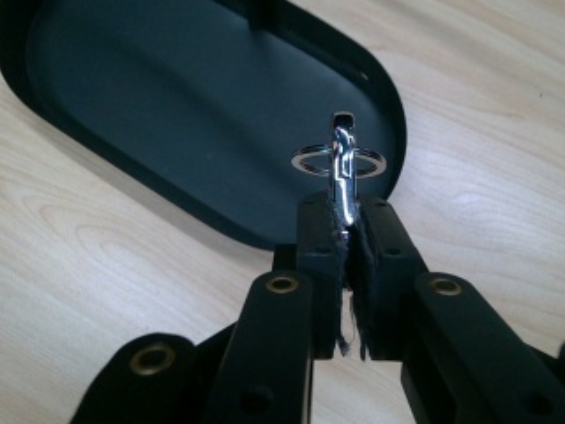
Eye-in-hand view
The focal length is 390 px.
Q1. Need to know how much deeper pixel (x=138, y=209) is than the silver clasp at (x=341, y=163). (Unit: millimetres)
A1. 185

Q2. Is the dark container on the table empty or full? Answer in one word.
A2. Empty

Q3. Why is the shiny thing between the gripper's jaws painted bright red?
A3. It isn't red; the shiny thing in the jaws is silver-coloured metal.

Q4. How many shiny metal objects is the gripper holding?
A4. The gripper is holding one shiny metal object.

Q5. Is pixel (x=105, y=225) nearer the camera than pixel (x=366, y=258) is?
A5. no

